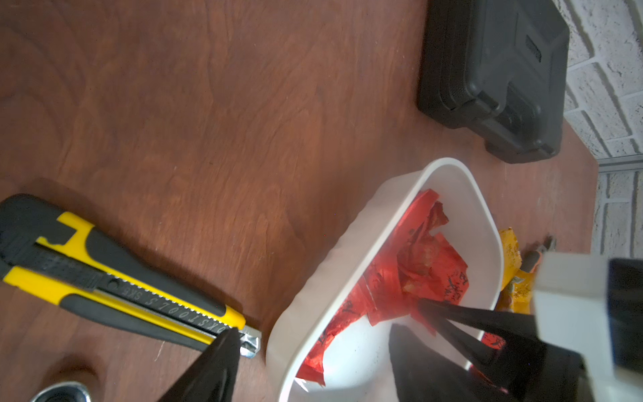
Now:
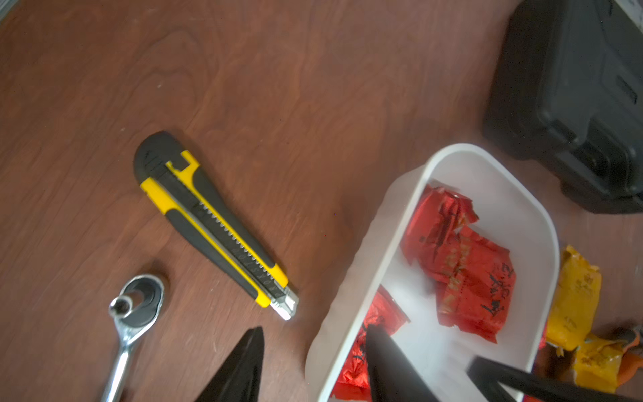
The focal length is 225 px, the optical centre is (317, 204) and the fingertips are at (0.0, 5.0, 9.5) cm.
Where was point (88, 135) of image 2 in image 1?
out of view
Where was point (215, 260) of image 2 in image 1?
[148, 333]
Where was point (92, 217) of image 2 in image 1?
out of view
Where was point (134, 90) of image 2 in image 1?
out of view
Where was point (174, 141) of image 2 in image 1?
[41, 204]
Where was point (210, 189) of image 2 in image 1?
[117, 250]
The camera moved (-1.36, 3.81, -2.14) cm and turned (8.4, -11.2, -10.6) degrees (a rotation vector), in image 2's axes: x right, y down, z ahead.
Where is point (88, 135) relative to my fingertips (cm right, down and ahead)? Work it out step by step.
In image 1: out of view, so can't triangulate
Depth ≈ 16.3 cm
Right of the camera ≈ -16.6 cm
Down from the camera ≈ -4.8 cm
From the fingertips = (right, down, depth) − fingertips = (-16.6, -4.8, 16.3) − (0.0, 5.0, 9.5) = (-16.6, -9.8, 6.8) cm
If I closed now, would that point be between the fingertips? no
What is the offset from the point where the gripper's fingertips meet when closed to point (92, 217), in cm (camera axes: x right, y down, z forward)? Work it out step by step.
In image 1: out of view, so can't triangulate
Depth ≈ 16.2 cm
Right of the camera = (x − centre x) × depth / focal length = (92 − 317) × 16.2 / 225 = -16.2 cm
Down from the camera = (y − centre y) × depth / focal length = (217 − 204) × 16.2 / 225 = 0.9 cm
From the fingertips = (right, down, depth) − fingertips = (-16.2, 0.9, 16.2) − (0.0, 5.0, 9.5) = (-16.2, -4.1, 6.7) cm
If I closed now, would that point be between the fingertips? no
